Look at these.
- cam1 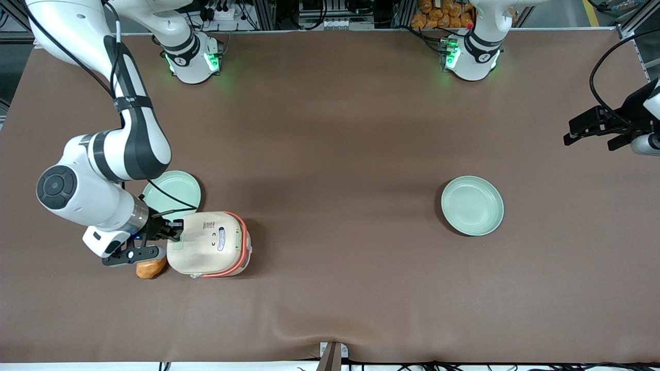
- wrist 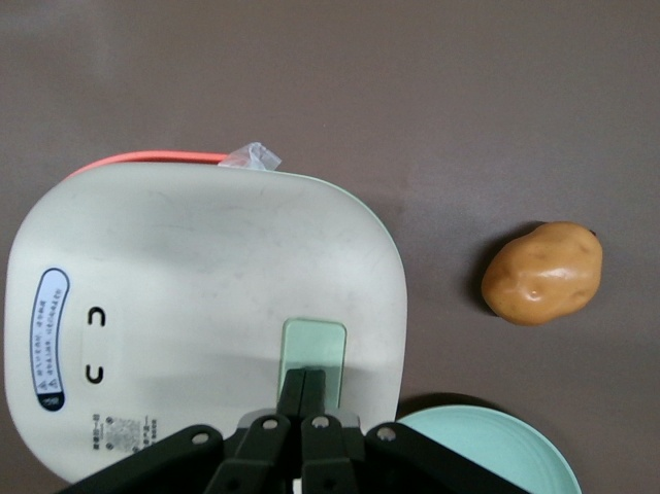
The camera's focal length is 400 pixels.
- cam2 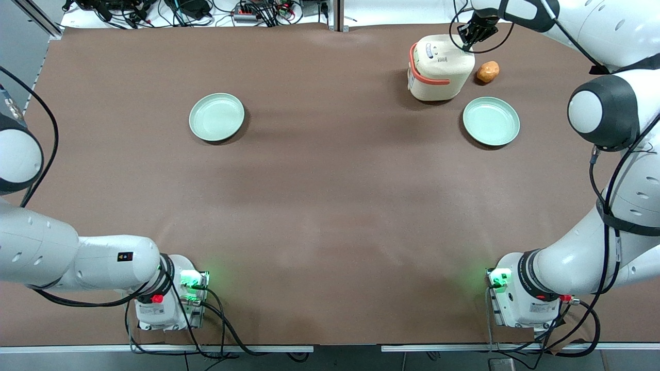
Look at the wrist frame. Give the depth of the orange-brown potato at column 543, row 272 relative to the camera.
about 27.7 cm
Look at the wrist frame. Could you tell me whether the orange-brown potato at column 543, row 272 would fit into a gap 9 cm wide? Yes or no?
yes
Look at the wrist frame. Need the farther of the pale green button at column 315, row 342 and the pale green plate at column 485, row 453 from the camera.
the pale green plate
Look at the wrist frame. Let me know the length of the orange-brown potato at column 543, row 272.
about 9.0 cm
